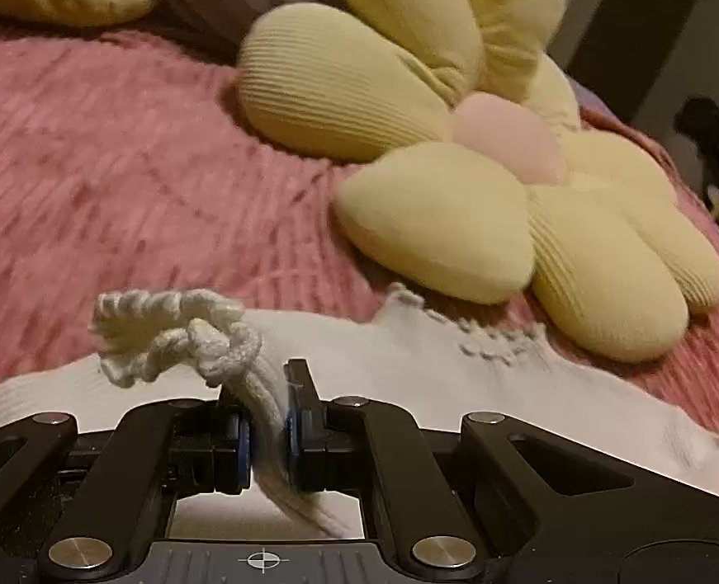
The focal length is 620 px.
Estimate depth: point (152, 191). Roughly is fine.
15 inches
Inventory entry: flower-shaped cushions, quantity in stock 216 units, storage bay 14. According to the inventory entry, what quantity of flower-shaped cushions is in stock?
The inventory entry lists 216 units in stock.
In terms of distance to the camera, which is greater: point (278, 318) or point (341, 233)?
point (341, 233)
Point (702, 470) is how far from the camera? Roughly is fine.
15 inches
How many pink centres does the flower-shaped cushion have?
One pink centre
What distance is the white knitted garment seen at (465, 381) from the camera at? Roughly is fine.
14 inches
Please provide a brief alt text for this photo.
Gripper holding white fabric near a yellow flower cushion
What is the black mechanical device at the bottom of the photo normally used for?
Gripping and holding objects
